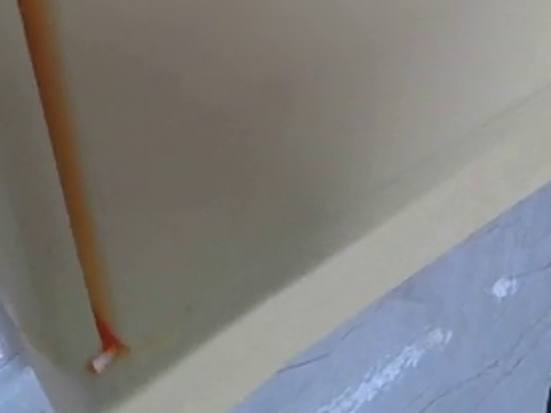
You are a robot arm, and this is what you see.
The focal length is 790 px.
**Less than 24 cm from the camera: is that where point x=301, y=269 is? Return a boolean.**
True

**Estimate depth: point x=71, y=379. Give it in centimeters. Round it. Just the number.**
10

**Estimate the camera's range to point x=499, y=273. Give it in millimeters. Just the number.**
195

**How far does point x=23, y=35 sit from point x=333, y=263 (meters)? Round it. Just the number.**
0.06

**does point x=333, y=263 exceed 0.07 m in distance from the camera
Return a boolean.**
True

